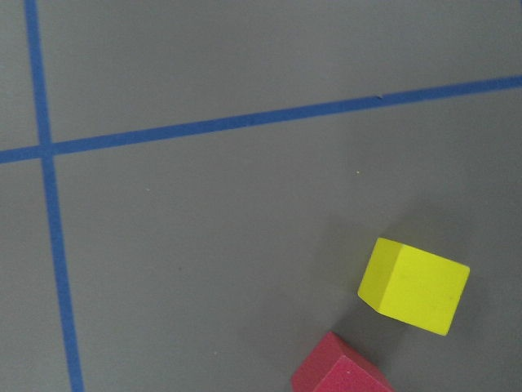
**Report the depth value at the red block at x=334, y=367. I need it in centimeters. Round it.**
Somewhere near 25 cm.

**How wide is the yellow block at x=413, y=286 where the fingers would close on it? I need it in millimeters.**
Best guess: 67 mm.

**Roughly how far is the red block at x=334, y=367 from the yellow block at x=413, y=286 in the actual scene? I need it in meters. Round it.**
I get 0.08 m.

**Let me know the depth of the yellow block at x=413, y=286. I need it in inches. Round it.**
Somewhere near 10 in.

